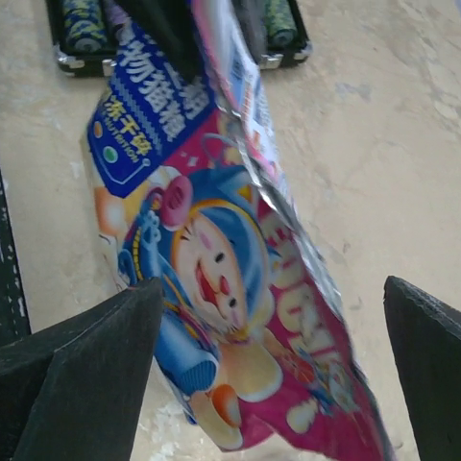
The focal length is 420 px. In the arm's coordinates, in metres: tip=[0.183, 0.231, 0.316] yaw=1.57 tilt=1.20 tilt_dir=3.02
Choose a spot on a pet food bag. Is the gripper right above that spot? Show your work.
Pet food bag: at (201, 230)
Where the gripper would land: (216, 346)
Offset right in the image ≈ -0.017 m
Offset up in the image ≈ 0.061 m
Image right, in the arm's axes = (cos(yaw), sin(yaw)) = (cos(1.57), sin(1.57)) = (0.001, 1.000)
Image up, in the arm's axes = (-sin(yaw), cos(yaw)) = (-1.000, 0.001)
Move = offset right × image right + offset up × image up = -0.017 × (0.001, 1.000) + 0.061 × (-1.000, 0.001) = (-0.061, -0.017) m
Target = tip + move = (0.183, 0.231) + (-0.061, -0.017) = (0.122, 0.214) m
Length of the move = √((-0.061)² + (-0.017)²) = 0.063 m
Lined up (within 0.02 m)? 0.063 ≥ 0.02, so no
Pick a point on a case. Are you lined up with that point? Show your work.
Case: at (80, 64)
Where the gripper would land: (216, 346)
Offset right in the image ≈ -0.138 m
Offset up in the image ≈ 0.299 m
Image right, in the arm's axes = (cos(yaw), sin(yaw)) = (cos(1.57), sin(1.57)) = (0.001, 1.000)
Image up, in the arm's axes = (-sin(yaw), cos(yaw)) = (-1.000, 0.001)
Move = offset right × image right + offset up × image up = -0.138 × (0.001, 1.000) + 0.299 × (-1.000, 0.001) = (-0.299, -0.138) m
Target = tip + move = (0.183, 0.231) + (-0.299, -0.138) = (-0.116, 0.093) m
Length of the move = √((-0.299)² + (-0.138)²) = 0.329 m
Lined up (within 0.02 m)? 0.329 ≥ 0.02, so no
